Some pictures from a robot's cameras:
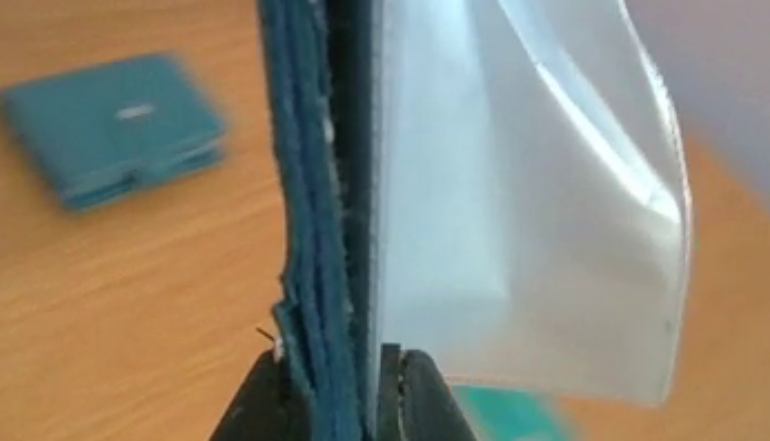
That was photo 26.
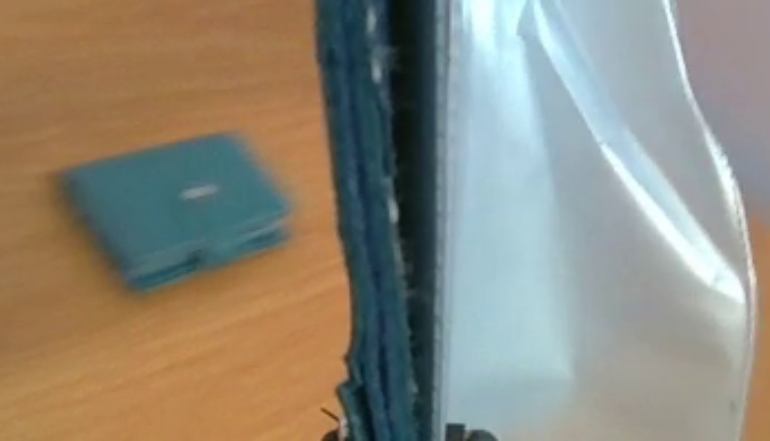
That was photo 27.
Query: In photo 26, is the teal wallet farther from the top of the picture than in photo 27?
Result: no
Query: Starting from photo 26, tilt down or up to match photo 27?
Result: up
